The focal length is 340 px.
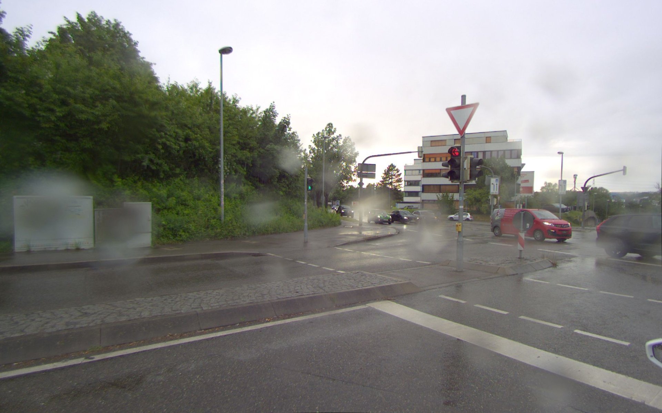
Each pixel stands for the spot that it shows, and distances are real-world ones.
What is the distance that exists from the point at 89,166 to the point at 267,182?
1154 centimetres

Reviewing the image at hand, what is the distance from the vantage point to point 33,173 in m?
11.9

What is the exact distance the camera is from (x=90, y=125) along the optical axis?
12773mm

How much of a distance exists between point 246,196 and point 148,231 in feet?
26.0

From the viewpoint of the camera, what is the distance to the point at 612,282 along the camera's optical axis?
744cm

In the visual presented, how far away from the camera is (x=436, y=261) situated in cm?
975

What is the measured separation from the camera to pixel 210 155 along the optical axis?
1887cm

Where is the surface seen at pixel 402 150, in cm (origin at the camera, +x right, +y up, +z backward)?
(617, 498, -3025)

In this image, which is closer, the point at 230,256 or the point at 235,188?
the point at 230,256

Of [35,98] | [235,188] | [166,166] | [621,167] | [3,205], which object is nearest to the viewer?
[3,205]

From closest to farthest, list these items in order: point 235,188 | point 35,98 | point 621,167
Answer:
1. point 35,98
2. point 235,188
3. point 621,167

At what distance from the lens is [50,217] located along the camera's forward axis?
991 centimetres

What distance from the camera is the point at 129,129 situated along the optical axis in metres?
13.9

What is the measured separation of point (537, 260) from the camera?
389 inches

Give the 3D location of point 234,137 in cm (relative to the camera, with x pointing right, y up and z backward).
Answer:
(-581, 405, -1994)

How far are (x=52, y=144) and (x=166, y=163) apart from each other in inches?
171

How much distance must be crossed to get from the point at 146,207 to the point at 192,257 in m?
3.12

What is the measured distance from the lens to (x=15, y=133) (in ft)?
38.5

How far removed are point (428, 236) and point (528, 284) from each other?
8.73 m

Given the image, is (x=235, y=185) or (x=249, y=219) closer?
(x=249, y=219)

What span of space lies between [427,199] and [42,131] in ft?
224

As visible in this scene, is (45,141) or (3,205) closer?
(3,205)

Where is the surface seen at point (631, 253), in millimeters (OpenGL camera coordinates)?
(11230, -1605, -12788)
